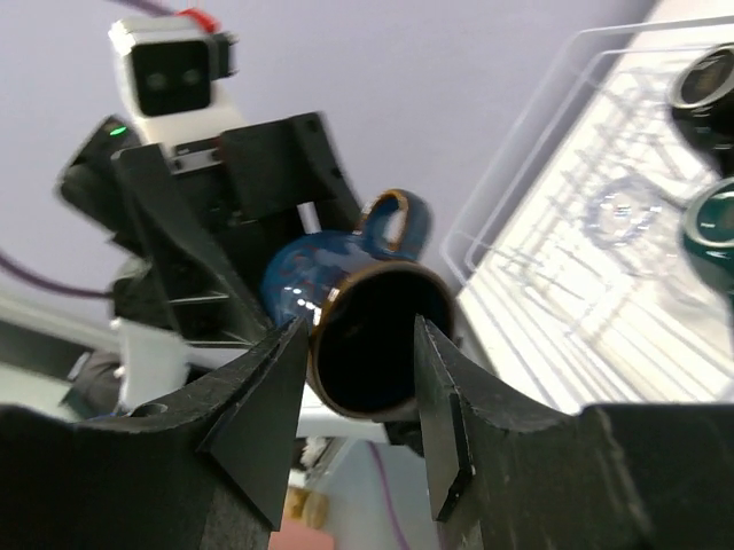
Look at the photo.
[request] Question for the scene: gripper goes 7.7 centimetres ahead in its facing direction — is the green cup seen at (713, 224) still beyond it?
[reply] Yes
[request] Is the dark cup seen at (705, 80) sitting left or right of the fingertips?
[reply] To center on the dark cup seen at (705, 80), the arm must translate right.
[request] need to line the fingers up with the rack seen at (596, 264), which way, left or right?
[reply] Horizontally, the rack seen at (596, 264) is offset from the gripper to the right.
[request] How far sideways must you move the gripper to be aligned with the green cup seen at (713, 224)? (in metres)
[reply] The sideways correction needed to align the end effector with the green cup seen at (713, 224) is 0.206 metres to the right.
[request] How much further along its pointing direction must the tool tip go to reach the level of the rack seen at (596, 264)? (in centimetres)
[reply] Only counting the approach direction, the rack seen at (596, 264) is forward of the fingertip plane by 25.7 centimetres.
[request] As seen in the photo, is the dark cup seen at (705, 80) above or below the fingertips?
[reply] The dark cup seen at (705, 80) appears above the fingertips in the photo.
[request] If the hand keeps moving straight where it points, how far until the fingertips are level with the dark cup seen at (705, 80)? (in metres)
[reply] In the pointing direction, the distance still to close between the jaws and the dark cup seen at (705, 80) is 0.226 metres.
